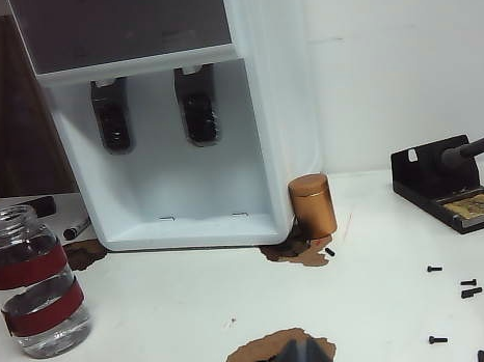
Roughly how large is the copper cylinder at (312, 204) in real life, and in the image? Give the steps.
Physical size: about 7.6 cm
Edges: (306, 176), (319, 238)
Apparent size = sqrt((319 - 306)^2 + (238 - 176)^2) = 63 px
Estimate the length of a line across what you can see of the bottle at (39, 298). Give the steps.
Physical size: about 13.6 cm
Edges: (0, 210), (63, 352)
Apparent size = sqrt((63 - 0)^2 + (352 - 210)^2) = 155 px
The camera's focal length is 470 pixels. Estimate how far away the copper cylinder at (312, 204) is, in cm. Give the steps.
Distance from the camera = focal length * physical size / apparent size = 470 * 7.6 / 63 = 56.7 cm
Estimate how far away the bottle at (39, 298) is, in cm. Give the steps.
Distance from the camera = focal length * physical size / apparent size = 470 * 13.6 / 155 = 41.2 cm
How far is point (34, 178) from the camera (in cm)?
217.6
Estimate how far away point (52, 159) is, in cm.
211.7
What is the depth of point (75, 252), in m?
0.636
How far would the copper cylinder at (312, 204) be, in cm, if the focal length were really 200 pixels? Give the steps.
Distance from the camera = focal length * physical size / apparent size = 200 * 7.6 / 63 = 24.1 cm
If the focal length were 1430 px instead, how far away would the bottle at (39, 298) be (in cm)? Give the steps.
Distance from the camera = focal length * physical size / apparent size = 1430 * 13.6 / 155 = 125.5 cm
